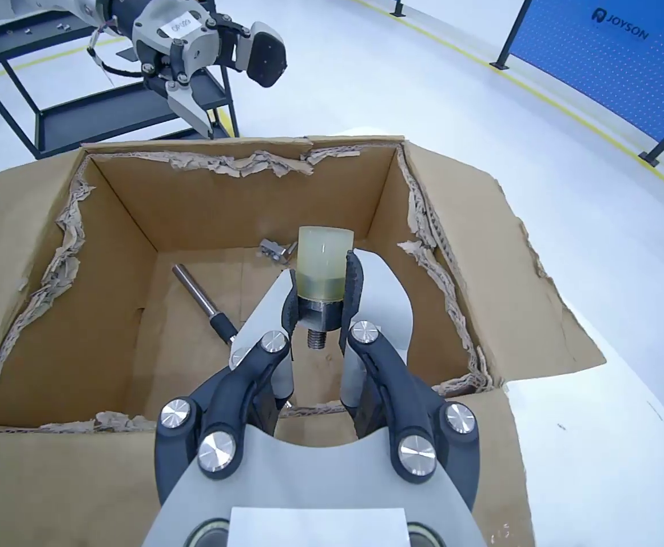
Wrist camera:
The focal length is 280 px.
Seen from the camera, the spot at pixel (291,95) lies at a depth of 175.3 cm.
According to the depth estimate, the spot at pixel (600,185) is 153.6 cm from the camera.
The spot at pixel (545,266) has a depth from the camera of 120.4 cm.
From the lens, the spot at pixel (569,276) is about 118.2 cm away.
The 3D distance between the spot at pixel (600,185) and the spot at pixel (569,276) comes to 83.8 cm.
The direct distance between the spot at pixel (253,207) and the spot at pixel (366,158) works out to 13.8 cm.
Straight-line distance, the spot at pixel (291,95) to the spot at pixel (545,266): 175.8 cm.
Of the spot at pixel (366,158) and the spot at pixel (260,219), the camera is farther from the spot at pixel (260,219).
